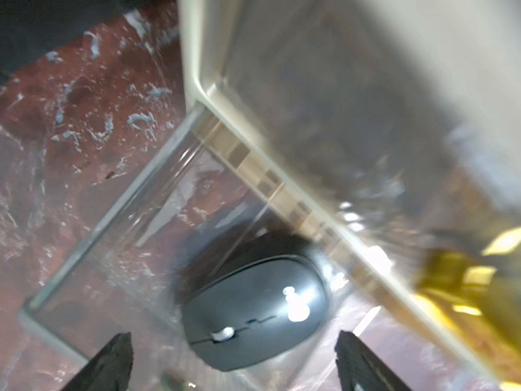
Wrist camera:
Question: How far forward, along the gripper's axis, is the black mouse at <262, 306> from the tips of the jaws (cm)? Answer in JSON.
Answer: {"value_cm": 4.1}

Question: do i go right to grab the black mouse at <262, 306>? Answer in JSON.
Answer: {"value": true}

